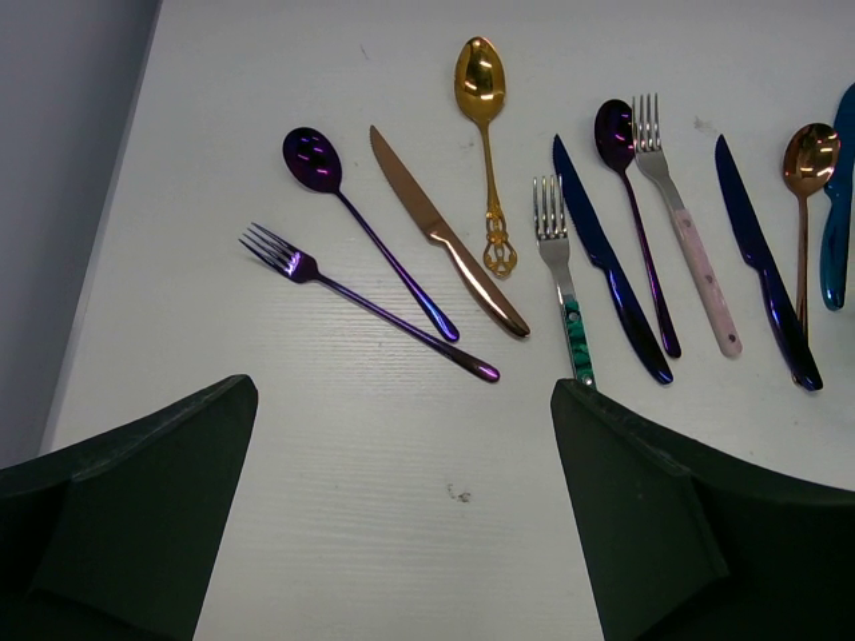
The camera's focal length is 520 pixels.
Input: Determine which of the gold spoon at (478,74) and the copper knife at (425,217) is closer to the gripper's fingertips and name it.
Output: copper knife
Input: With the copper knife at (425,217) as reference, answer right or left: where is the dark blue knife at (583,214) in the image?
Output: right
Input: Lateral avoidance of the purple spoon at (310,154): which direction should the gripper move?
Output: right
